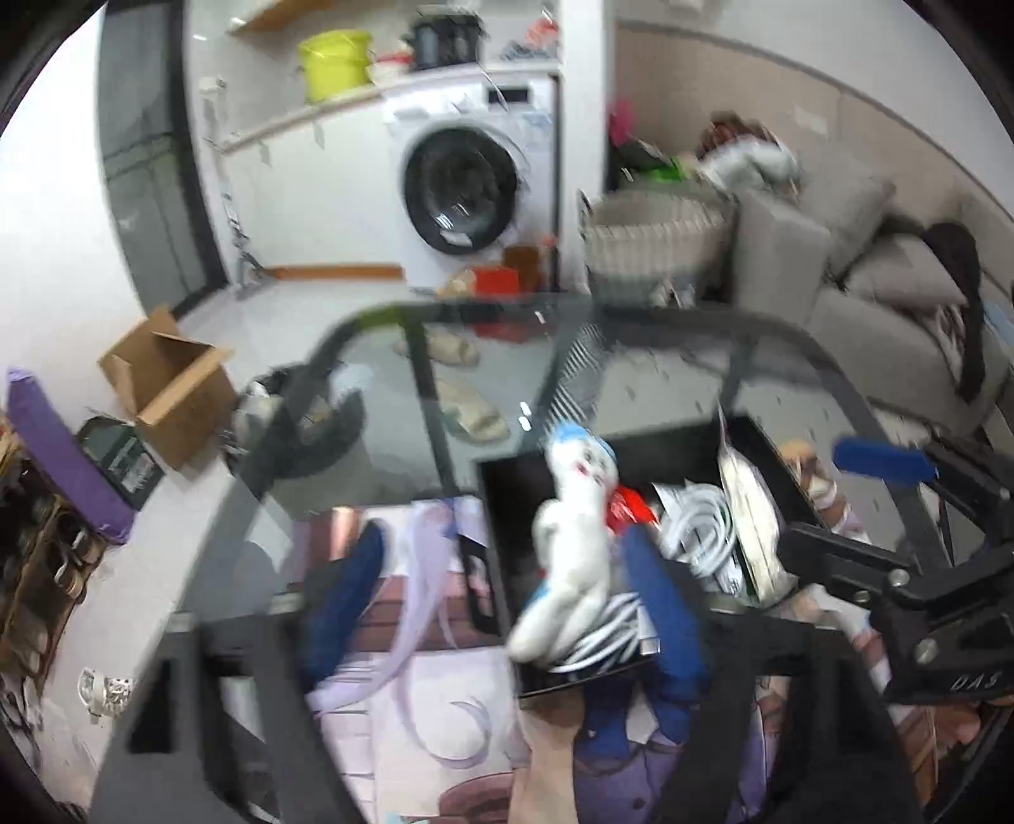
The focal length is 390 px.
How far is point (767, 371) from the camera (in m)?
0.405
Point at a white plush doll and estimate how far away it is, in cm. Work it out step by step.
Location: (568, 527)
Opposite edges: (533, 540), (609, 555)
Apparent size = √((609 − 533)² + (555 − 540)²) = 77 px
True size ≈ 3.4 cm
Distance from the camera = focal length × true size ÷ apparent size = 390 × 3.4 ÷ 77 = 17.2 cm
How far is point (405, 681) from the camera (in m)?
0.176
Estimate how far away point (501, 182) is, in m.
1.030
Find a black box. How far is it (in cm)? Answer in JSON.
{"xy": [677, 456], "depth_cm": 21.9}
